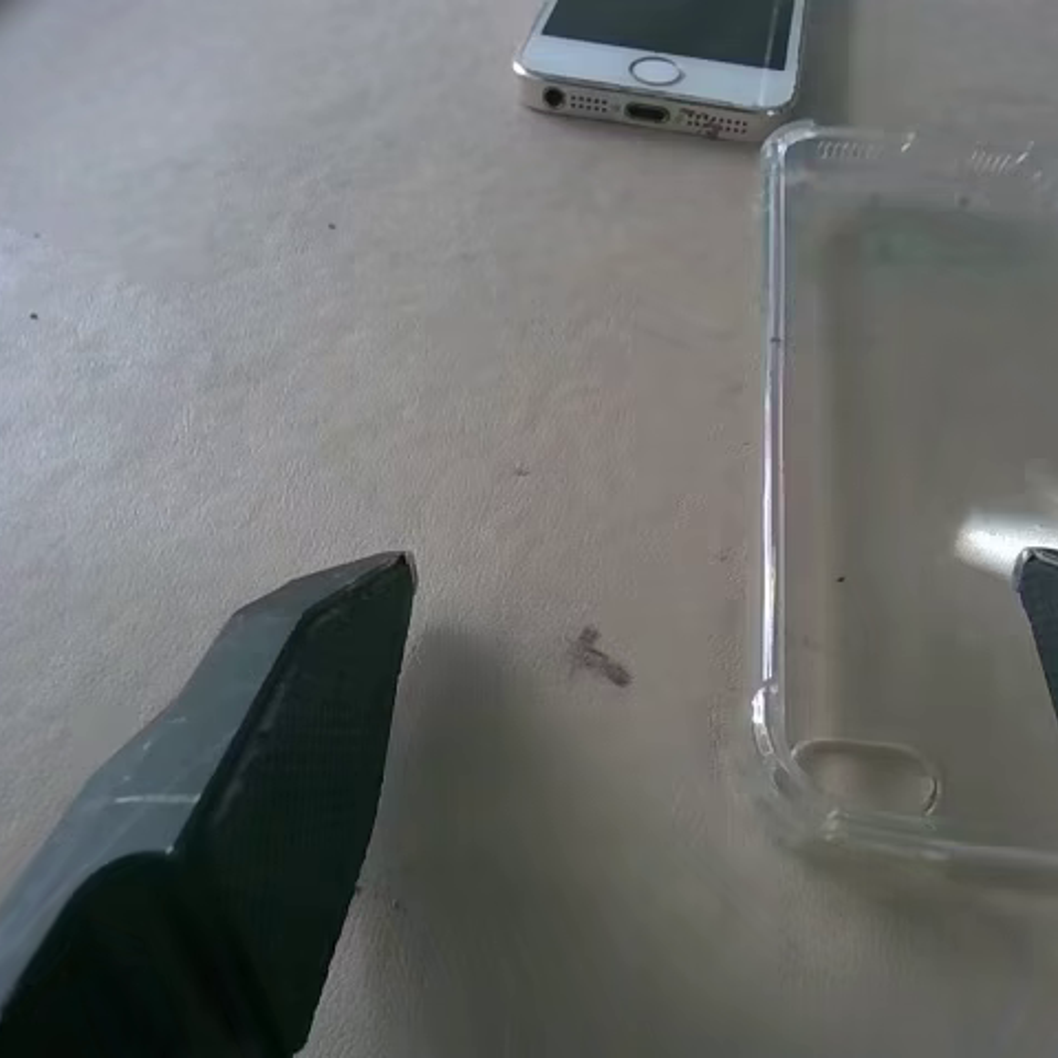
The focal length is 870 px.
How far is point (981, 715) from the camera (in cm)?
10.4
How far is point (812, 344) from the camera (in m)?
0.137
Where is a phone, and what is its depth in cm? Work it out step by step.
Pixel: (664, 49)
Edges: (514, 71), (801, 71)
Apparent size = 801 - 514 = 287 px
Actual size: about 5.5 cm
Depth = focal length * actual size / apparent size = 870 * 5.5 / 287 = 16.7 cm
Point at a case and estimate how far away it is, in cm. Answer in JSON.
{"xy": [966, 463], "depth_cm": 12.6}
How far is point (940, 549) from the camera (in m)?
0.118
